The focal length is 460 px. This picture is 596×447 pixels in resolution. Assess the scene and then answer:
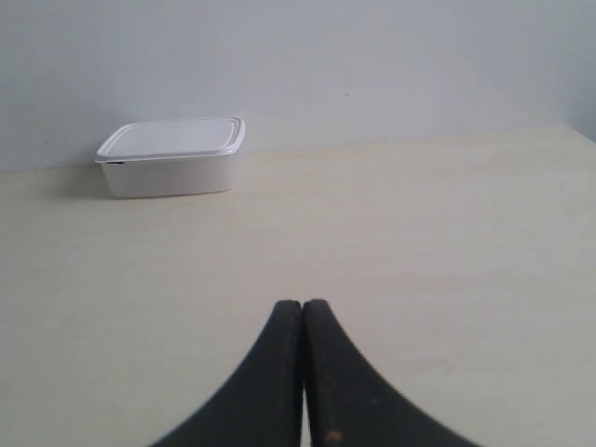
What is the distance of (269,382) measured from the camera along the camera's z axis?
0.257 ft

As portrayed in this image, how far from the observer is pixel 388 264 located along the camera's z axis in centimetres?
45.3

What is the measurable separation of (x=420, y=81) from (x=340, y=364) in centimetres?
64.5

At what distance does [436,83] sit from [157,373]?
0.539 m

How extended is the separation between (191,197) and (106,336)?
0.244 metres

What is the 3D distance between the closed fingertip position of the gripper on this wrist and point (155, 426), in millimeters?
250

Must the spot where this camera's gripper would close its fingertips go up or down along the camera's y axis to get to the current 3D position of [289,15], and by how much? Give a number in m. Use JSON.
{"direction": "up", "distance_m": 0.287}

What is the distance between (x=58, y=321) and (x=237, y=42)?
0.414 meters

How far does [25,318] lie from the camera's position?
1.391 feet

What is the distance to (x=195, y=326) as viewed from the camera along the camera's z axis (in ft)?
1.310

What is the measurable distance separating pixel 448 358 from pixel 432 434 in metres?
0.314

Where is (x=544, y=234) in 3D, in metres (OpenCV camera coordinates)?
(0.256, 0.029, 0.479)

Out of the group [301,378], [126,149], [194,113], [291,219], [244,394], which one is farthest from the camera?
[194,113]

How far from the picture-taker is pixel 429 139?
2.351 ft

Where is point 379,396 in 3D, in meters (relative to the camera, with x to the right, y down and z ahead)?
(0.013, 0.030, 0.074)

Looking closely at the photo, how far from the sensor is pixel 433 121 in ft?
2.316

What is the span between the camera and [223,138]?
2.002 feet

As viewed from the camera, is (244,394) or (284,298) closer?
(244,394)

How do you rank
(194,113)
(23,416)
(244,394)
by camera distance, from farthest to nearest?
(194,113), (23,416), (244,394)

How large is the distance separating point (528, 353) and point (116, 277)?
0.378 m

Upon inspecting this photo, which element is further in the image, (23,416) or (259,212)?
(259,212)

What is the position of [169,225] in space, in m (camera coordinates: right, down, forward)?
(-0.151, 0.024, 0.550)

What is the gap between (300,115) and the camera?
69.4 cm

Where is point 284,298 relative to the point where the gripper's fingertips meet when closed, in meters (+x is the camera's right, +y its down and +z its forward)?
(-0.013, 0.051, 0.301)

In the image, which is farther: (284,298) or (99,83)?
(99,83)

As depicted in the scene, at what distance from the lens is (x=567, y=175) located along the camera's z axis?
584 millimetres

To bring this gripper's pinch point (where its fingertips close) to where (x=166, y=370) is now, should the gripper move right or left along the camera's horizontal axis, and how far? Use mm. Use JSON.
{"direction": "left", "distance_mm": 103}
